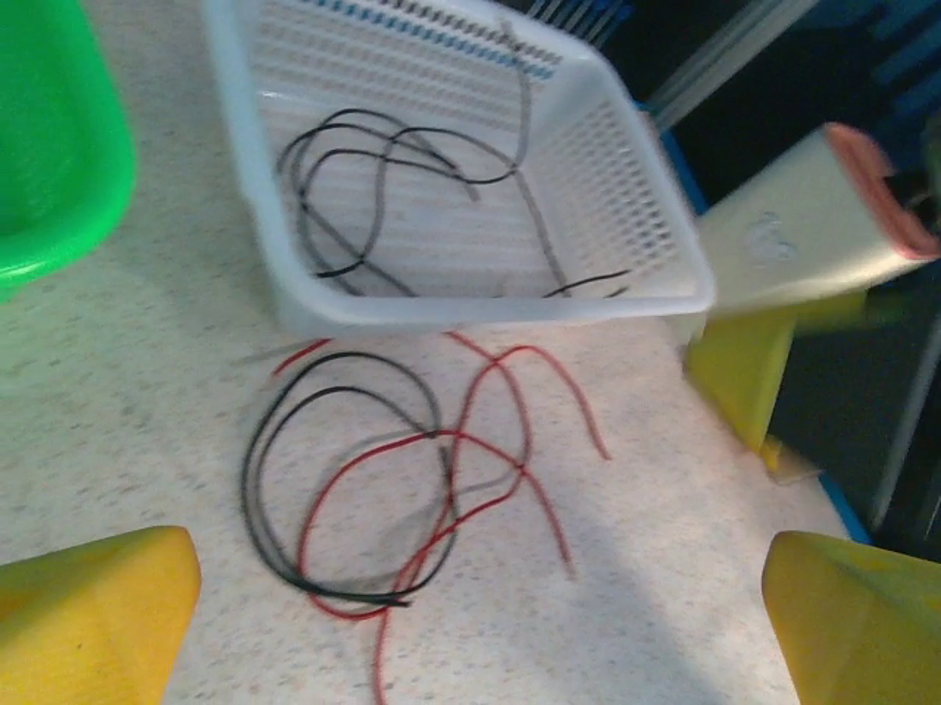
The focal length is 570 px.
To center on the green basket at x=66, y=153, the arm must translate left.
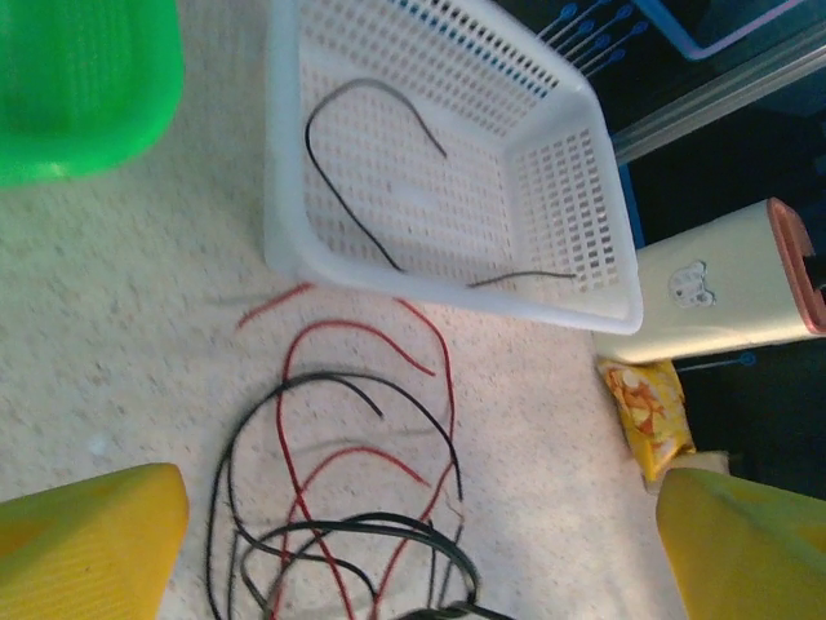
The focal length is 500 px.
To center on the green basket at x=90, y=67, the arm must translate left.
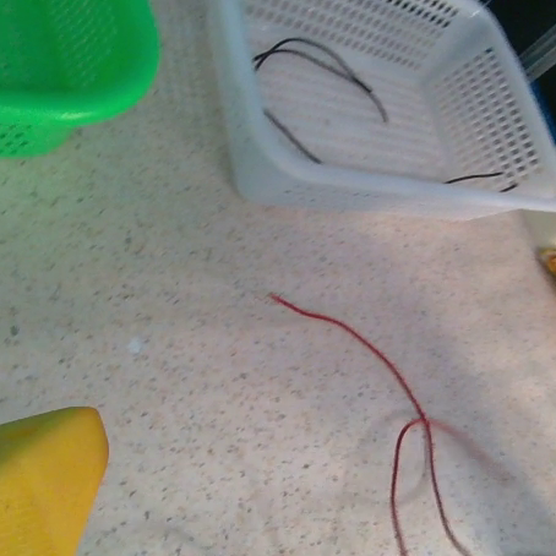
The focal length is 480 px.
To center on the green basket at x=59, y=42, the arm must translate left.
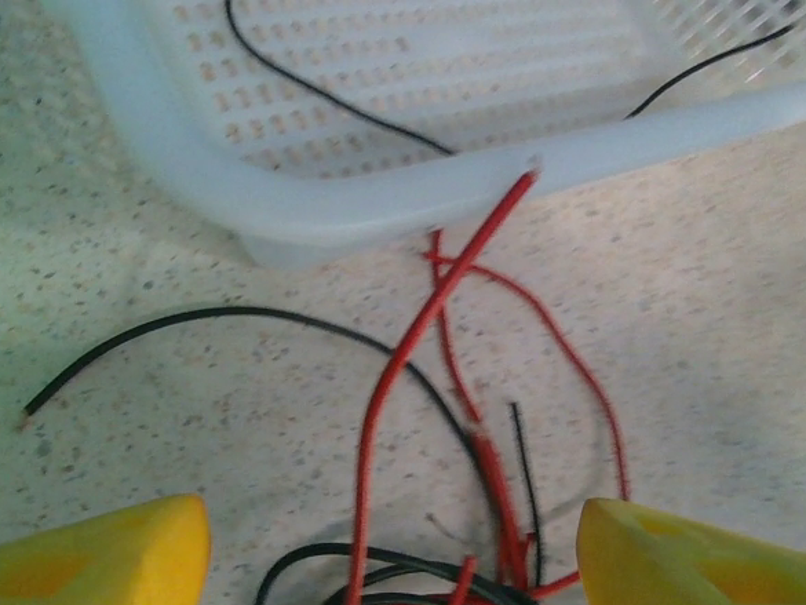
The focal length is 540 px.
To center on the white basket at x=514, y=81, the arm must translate right.
